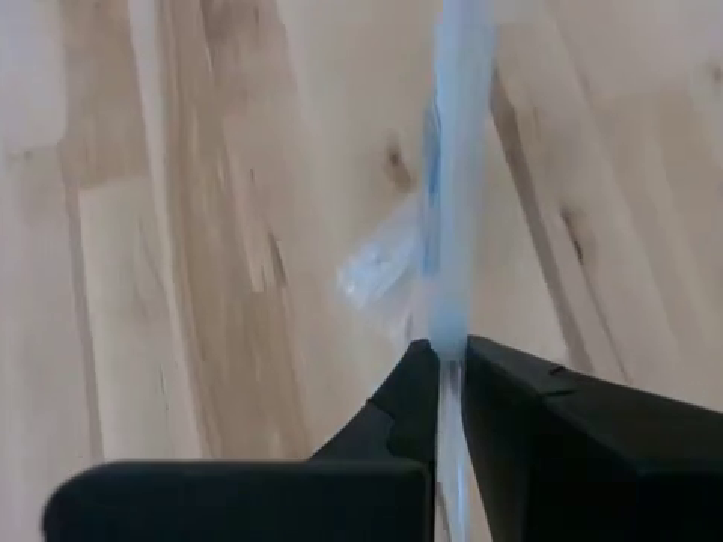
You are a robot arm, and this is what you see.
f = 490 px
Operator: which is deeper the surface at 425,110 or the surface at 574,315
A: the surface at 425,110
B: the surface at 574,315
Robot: A
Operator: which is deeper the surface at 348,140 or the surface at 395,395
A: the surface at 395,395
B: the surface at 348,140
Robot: B
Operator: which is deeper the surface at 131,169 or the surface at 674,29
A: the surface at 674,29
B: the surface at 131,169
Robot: B
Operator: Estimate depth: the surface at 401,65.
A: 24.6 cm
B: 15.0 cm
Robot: A
